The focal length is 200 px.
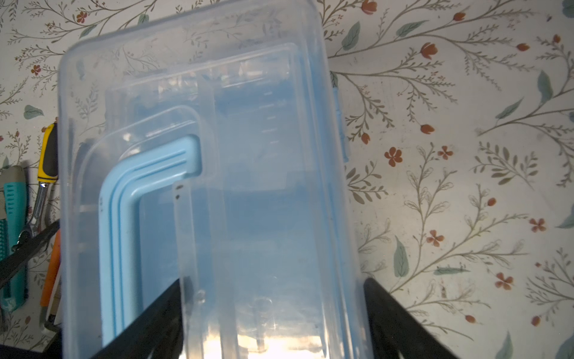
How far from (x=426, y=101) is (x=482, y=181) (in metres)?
0.09

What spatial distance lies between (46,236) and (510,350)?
19.15 inches

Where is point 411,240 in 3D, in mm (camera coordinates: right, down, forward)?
(127, 58, 188)

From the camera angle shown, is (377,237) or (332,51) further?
(332,51)

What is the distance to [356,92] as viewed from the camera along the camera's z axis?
206 millimetres

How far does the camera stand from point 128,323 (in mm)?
99

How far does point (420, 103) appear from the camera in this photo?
19.7 cm

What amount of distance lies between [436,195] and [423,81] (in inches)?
4.11

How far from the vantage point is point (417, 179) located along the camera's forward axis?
19.2cm

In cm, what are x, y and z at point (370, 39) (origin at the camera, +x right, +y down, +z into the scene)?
(9.7, -13.2, 20.8)

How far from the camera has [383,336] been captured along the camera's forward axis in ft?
0.26

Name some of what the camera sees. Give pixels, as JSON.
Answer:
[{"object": "teal utility knife", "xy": [13, 232]}]

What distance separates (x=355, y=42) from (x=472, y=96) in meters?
0.12

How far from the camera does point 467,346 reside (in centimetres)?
17.6

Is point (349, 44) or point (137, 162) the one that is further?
point (349, 44)

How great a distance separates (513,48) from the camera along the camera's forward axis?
0.19 m

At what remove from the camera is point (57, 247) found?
234mm
